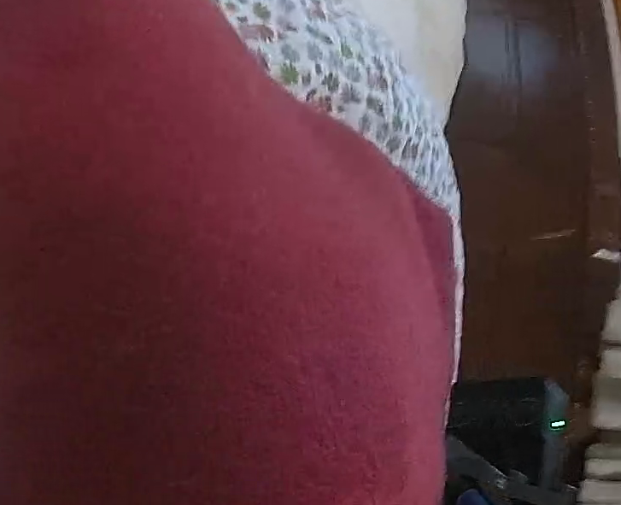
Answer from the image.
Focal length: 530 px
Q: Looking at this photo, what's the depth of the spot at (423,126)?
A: About 0.409 m.
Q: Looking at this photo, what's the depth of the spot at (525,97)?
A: About 1.024 m.
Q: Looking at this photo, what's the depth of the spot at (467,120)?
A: About 1.037 m.
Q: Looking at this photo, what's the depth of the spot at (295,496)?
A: About 0.083 m.
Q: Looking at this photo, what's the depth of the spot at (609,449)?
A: About 0.848 m.
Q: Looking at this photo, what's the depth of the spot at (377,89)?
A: About 0.353 m.
